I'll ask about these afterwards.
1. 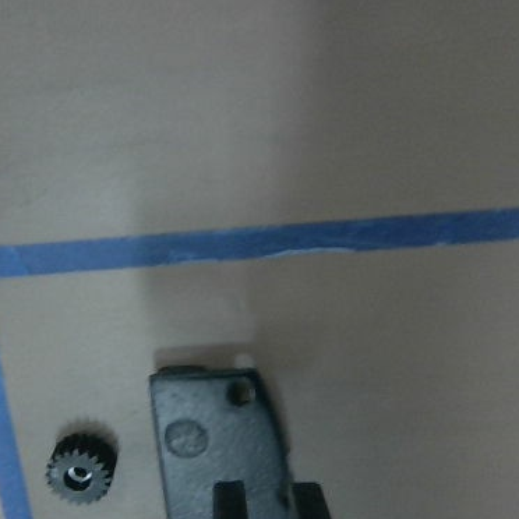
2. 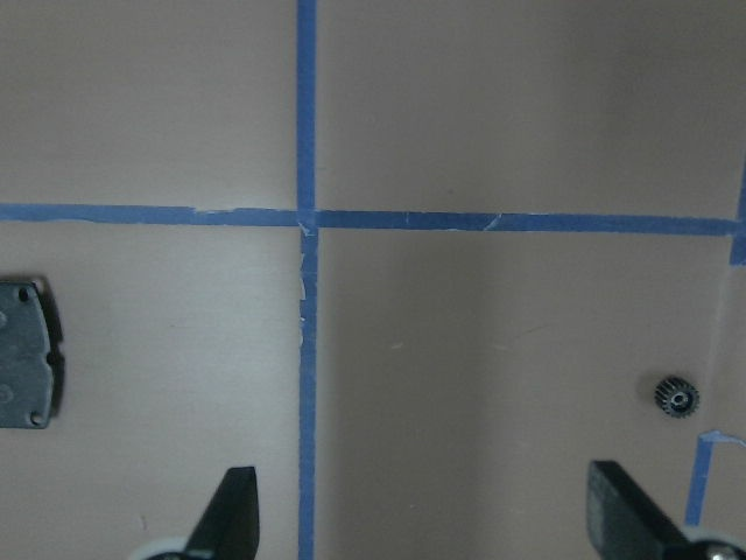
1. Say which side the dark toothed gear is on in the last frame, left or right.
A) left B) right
B) right
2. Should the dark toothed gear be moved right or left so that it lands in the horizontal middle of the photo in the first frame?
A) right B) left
A) right
